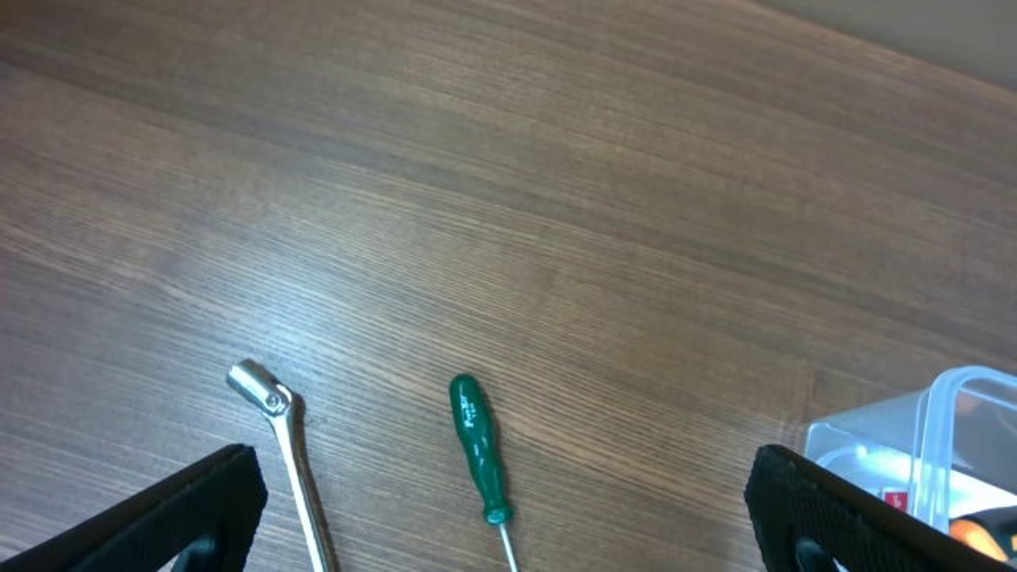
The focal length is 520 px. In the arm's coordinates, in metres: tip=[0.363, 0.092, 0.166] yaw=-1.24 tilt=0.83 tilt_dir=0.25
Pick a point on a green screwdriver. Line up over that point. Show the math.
Green screwdriver: at (474, 421)
Going straight down, the gripper lands at: (476, 480)
Gap right in the picture ≈ -0.002 m
Gap up in the picture ≈ 0.028 m
Picture right, in the arm's axes = (cos(yaw), sin(yaw)) = (cos(-1.24), sin(-1.24)) = (0.325, -0.946)
Picture up, in the arm's axes = (-sin(yaw), cos(yaw)) = (0.946, 0.325)
Move = gap right × picture right + gap up × picture up = -0.002 × (0.325, -0.946) + 0.028 × (0.946, 0.325) = (0.026, 0.011) m
Goal = tip + move = (0.363, 0.092) + (0.026, 0.011) = (0.389, 0.103) m
Distance to move = √(0.026² + 0.011²) = 0.028 m
Already lined up (within 0.02 m)? 0.028 ≥ 0.02, so no
